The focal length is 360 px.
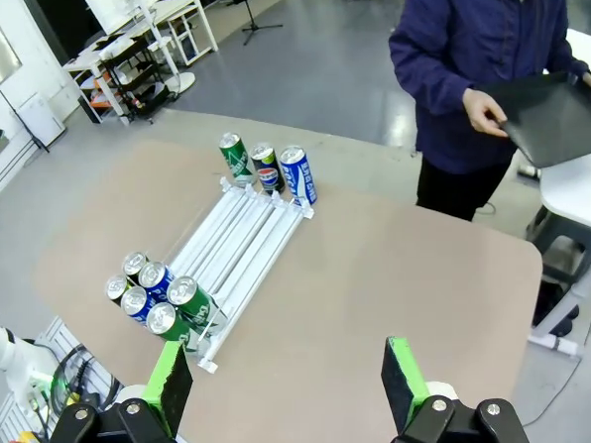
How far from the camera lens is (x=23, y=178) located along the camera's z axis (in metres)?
3.187

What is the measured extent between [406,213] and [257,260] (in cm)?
31.8

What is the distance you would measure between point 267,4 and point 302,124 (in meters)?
2.925

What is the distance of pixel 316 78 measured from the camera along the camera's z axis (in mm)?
2654

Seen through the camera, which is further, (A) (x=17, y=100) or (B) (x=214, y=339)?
(A) (x=17, y=100)

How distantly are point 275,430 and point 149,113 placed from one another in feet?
9.423

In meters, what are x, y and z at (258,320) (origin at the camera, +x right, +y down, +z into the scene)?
(-0.070, 0.188, 0.665)

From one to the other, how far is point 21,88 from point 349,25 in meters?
3.499

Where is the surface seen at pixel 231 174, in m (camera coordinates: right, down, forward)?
(-0.164, -0.121, 0.915)

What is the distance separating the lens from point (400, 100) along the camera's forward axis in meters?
2.227

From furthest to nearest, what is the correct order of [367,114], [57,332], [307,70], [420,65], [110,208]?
1. [307,70]
2. [367,114]
3. [110,208]
4. [57,332]
5. [420,65]

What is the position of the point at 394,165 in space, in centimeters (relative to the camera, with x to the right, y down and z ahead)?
(55.1, -31.8, 195.9)

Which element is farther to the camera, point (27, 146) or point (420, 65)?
point (27, 146)

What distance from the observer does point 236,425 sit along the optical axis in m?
0.554

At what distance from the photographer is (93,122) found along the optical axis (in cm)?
317.9

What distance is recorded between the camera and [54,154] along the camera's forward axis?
318.0cm

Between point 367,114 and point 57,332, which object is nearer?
point 57,332

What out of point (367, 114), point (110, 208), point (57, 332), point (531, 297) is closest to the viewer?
point (531, 297)

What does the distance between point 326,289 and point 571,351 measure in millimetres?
1145

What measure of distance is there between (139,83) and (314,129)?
1600 mm

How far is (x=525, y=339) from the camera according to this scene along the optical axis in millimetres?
460

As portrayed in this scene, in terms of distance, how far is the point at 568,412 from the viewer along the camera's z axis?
3.070 feet

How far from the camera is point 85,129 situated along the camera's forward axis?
10.403 ft
